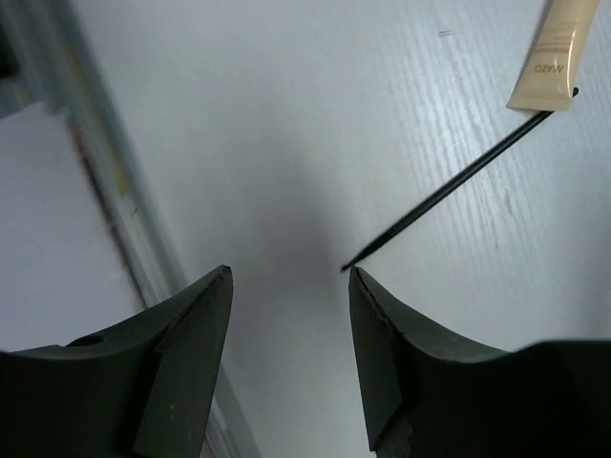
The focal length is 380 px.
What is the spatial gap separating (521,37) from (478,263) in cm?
12.6

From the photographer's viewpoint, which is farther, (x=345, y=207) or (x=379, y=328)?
(x=345, y=207)

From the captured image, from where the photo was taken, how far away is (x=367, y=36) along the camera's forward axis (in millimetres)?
210

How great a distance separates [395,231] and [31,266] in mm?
261

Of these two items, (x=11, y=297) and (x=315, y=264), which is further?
(x=11, y=297)

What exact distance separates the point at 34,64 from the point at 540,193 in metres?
0.327

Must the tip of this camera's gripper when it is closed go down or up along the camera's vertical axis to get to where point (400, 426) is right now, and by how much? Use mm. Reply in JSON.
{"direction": "down", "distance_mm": 21}

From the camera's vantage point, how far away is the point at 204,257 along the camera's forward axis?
0.828ft

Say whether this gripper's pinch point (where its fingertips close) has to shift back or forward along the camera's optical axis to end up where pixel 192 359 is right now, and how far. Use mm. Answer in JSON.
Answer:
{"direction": "back", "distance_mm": 52}

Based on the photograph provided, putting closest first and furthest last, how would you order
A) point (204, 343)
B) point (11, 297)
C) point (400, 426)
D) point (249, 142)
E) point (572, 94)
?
point (400, 426)
point (204, 343)
point (572, 94)
point (249, 142)
point (11, 297)

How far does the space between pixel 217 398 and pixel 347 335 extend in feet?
0.361

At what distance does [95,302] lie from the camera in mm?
268

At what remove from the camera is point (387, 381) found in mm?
84

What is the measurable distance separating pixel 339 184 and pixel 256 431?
190mm

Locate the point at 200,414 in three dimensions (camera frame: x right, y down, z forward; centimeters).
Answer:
(-3.0, 5.2, 10.7)

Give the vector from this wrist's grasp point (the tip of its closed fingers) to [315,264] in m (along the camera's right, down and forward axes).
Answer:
(0.013, 0.003, 0.092)

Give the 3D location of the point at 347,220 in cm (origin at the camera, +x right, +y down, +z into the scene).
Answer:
(2.6, -0.9, 23.2)

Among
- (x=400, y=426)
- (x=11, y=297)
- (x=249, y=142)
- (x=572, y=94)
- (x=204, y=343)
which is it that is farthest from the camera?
(x=11, y=297)

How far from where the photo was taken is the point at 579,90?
0.198 m

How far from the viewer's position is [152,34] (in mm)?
229

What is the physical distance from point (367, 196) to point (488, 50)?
0.102m

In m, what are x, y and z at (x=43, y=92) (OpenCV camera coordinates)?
(-0.175, -0.095, 0.247)

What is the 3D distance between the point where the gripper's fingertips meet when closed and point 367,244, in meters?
0.095

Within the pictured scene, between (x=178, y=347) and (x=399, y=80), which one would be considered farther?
(x=399, y=80)

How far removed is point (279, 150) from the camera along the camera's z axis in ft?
0.756

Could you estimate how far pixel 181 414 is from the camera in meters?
0.090

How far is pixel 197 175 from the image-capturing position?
242 mm
